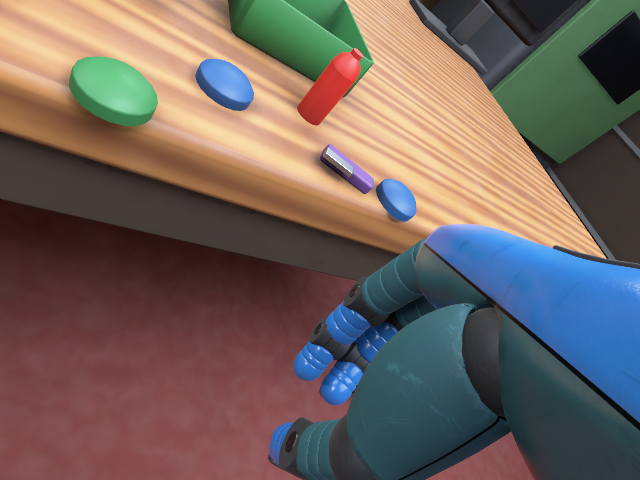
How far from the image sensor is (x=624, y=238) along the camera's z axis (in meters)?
2.663

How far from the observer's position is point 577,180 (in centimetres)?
298.3

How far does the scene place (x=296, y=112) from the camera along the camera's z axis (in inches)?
13.74

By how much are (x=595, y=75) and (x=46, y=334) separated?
2964 mm

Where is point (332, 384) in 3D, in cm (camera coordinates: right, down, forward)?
(0.6, 6.5, 17.5)

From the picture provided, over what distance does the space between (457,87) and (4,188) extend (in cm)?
88.8

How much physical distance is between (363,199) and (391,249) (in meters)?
0.084

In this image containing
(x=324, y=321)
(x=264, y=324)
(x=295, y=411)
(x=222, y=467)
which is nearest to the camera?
(x=324, y=321)

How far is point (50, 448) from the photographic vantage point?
0.727 meters

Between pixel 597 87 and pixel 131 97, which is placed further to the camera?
pixel 597 87

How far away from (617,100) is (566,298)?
3.278 m

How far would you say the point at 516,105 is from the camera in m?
2.466

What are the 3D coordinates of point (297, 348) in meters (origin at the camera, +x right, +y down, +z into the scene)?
(-0.069, 0.334, 1.206)

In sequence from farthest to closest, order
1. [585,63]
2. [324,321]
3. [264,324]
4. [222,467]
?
[585,63]
[264,324]
[222,467]
[324,321]

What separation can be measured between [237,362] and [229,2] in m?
0.889

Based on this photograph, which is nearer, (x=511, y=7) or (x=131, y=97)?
(x=131, y=97)

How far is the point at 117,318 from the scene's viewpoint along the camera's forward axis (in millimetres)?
929

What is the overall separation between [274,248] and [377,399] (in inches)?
11.60

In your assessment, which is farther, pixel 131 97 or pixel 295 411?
pixel 295 411

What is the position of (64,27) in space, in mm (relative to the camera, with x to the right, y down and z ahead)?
(-150, -125, 230)

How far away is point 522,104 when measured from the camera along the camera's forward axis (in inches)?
97.16

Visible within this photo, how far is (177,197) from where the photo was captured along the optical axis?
29.8 centimetres

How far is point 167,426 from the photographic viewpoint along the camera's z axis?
86.7cm
